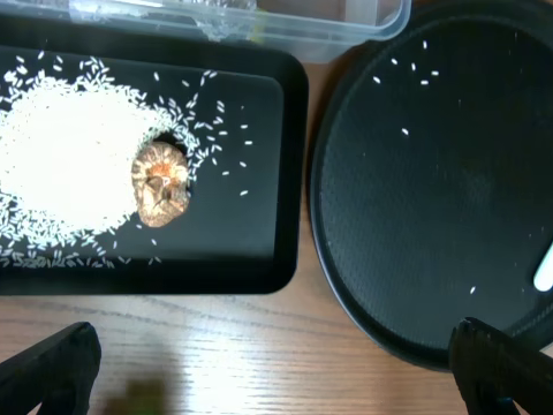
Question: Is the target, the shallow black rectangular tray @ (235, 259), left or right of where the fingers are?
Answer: I'm going with left.

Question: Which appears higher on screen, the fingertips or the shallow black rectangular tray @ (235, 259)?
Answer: In the photo, the shallow black rectangular tray @ (235, 259) appears higher than the fingertips.

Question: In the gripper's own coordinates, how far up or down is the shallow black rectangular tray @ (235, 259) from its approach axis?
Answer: It's 4.4 inches down.

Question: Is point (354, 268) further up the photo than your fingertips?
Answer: Yes.

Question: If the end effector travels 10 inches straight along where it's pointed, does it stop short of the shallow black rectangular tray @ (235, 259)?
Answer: no

